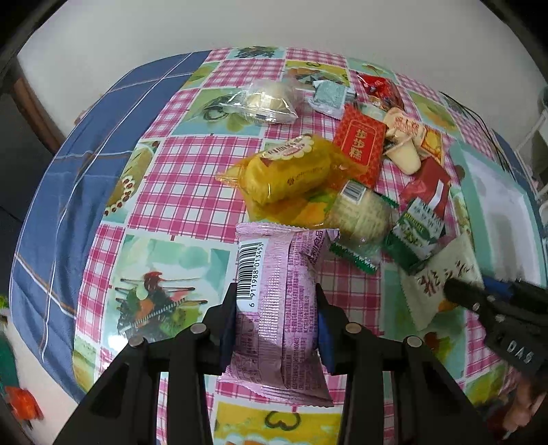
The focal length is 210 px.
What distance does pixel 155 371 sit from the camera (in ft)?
0.199

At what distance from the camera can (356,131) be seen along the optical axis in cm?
20.0

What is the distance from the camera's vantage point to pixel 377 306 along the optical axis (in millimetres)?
151

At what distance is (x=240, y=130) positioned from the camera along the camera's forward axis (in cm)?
22.3

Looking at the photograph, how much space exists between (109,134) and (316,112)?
0.328 meters

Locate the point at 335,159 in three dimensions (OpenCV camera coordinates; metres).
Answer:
(0.053, -0.065, 0.165)

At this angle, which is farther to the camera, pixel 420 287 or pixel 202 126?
pixel 202 126

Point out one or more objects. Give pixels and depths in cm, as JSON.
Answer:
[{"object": "pink packet", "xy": [277, 308], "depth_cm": 9.0}, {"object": "checked tablecloth", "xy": [178, 178], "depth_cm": 19.9}]

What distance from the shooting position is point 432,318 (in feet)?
0.466

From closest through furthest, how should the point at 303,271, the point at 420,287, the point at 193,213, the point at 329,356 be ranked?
the point at 329,356 < the point at 303,271 < the point at 420,287 < the point at 193,213

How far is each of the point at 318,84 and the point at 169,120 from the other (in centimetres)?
21.8

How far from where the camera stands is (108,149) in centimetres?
22.3

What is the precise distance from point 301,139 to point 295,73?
0.235m

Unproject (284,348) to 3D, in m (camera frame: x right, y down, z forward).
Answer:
(0.005, 0.050, 0.083)

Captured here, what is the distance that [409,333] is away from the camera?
139 millimetres

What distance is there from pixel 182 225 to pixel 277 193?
0.298 feet

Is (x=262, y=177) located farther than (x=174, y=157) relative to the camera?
No

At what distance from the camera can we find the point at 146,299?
0.152m
